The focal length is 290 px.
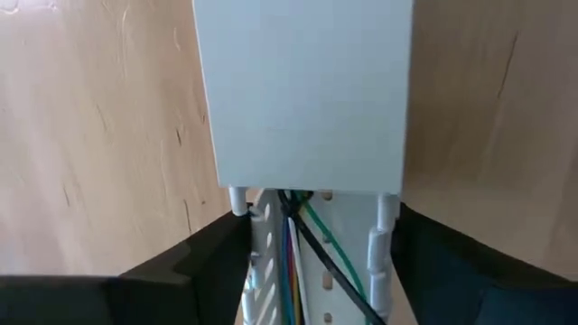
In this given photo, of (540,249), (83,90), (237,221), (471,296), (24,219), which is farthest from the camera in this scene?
(24,219)

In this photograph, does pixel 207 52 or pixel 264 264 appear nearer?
pixel 207 52

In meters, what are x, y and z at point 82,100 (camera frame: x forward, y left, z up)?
(0.150, 0.108, 0.033)

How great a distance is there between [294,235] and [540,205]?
3.84 inches

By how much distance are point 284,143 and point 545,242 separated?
4.64 inches

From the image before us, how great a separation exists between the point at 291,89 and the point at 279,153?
1.6cm

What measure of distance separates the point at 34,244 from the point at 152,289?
8.68 inches

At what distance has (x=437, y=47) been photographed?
0.343 feet

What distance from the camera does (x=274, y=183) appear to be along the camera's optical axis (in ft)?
0.258

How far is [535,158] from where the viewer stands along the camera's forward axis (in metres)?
0.108

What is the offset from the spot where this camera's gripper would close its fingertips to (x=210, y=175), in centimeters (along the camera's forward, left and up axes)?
(3.5, 5.0, 1.4)

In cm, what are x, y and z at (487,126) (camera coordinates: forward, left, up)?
(10.9, -7.4, 1.4)

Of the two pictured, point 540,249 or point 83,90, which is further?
point 83,90

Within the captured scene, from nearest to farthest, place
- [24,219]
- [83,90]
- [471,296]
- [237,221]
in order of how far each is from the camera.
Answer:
[471,296] → [237,221] → [83,90] → [24,219]

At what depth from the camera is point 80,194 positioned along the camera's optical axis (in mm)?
171

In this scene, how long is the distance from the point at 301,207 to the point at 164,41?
0.097 meters

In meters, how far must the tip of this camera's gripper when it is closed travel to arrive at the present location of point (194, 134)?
0.072

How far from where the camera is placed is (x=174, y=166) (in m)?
0.148

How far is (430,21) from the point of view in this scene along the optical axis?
0.336 ft

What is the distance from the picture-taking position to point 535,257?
0.392 feet

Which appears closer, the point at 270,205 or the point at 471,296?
the point at 471,296

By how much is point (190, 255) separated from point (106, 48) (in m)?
0.122

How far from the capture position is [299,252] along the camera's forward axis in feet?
0.323

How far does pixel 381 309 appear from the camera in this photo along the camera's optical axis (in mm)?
90

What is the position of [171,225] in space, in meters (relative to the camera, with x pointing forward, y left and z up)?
(0.162, 0.067, -0.033)

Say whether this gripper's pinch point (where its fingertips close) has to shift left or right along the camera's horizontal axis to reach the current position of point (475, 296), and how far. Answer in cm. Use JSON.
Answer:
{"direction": "right", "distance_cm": 2.8}

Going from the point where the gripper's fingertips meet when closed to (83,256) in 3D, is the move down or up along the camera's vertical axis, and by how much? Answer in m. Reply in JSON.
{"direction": "down", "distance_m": 0.041}
